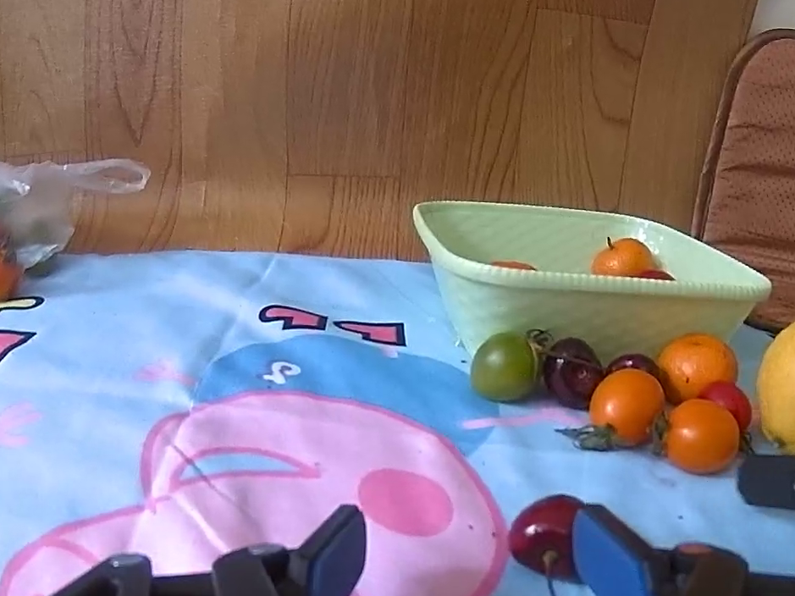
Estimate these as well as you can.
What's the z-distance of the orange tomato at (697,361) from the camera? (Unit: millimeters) 273 millimeters
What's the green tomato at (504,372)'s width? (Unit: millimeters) 29 millimeters
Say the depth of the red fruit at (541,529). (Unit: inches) 7.0 inches
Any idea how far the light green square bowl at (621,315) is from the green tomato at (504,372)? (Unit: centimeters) 6.1 centimeters
